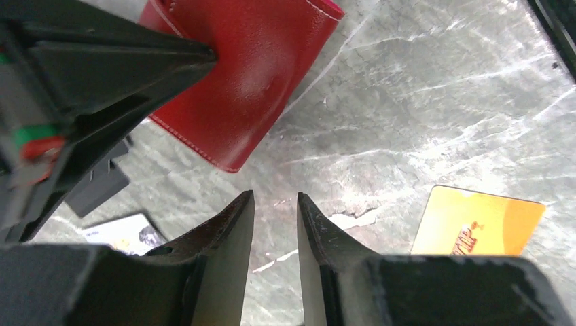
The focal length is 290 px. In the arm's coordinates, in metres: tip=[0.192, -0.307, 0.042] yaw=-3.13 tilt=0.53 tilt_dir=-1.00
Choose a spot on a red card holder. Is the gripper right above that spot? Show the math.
Red card holder: at (267, 35)
Spot straight below the gripper: (294, 170)
Gap right in the image ≈ -0.010 m
Gap up in the image ≈ 0.075 m
Image right, in the arm's axes = (cos(yaw), sin(yaw)) = (cos(-3.13), sin(-3.13)) = (-1.000, -0.012)
Image up, in the arm's axes = (-sin(yaw), cos(yaw)) = (0.012, -1.000)
Move = gap right × image right + gap up × image up = -0.010 × (-1.000, -0.012) + 0.075 × (0.012, -1.000) = (0.011, -0.075) m
New position = tip + move = (0.192, -0.307) + (0.011, -0.075) = (0.203, -0.382) m
Distance to move = √(0.011² + (-0.075)²) = 0.076 m
Lined up (within 0.02 m)? 0.076 ≥ 0.02, so no
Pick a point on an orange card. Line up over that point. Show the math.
Orange card: at (475, 223)
Spot straight below the gripper: (294, 170)
Gap right in the image ≈ 0.104 m
Gap up in the image ≈ -0.018 m
Image right, in the arm's axes = (cos(yaw), sin(yaw)) = (cos(-3.13), sin(-3.13)) = (-1.000, -0.012)
Image up, in the arm's axes = (-sin(yaw), cos(yaw)) = (0.012, -1.000)
Move = gap right × image right + gap up × image up = 0.104 × (-1.000, -0.012) + (-0.018) × (0.012, -1.000) = (-0.104, 0.017) m
New position = tip + move = (0.192, -0.307) + (-0.104, 0.017) = (0.088, -0.290) m
Distance to move = √((-0.104)² + 0.017²) = 0.105 m
Lined up before the move (within 0.02 m)? 0.105 ≥ 0.02, so no
